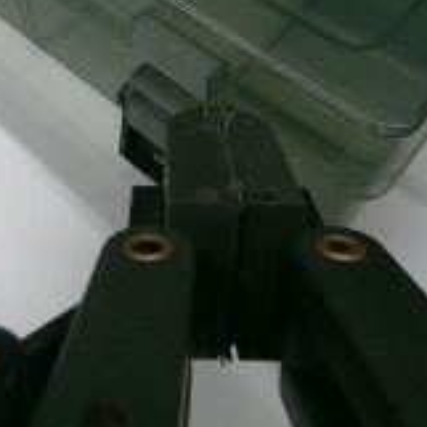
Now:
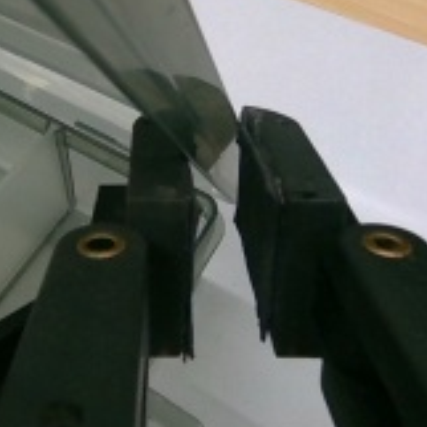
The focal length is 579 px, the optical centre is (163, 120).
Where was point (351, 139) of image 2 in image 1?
out of view
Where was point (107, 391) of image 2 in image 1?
on the gripper
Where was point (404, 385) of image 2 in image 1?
on the gripper
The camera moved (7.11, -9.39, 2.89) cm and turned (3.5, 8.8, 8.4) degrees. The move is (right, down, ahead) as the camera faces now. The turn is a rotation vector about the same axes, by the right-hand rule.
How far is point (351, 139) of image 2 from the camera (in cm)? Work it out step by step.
Same point in image 1: out of view, so can't triangulate
Estimated depth ≈ 20.5 cm
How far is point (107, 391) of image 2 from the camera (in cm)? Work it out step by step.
Same point in image 1: it moves with the camera, so can't triangulate
Estimated depth ≈ 4.8 cm
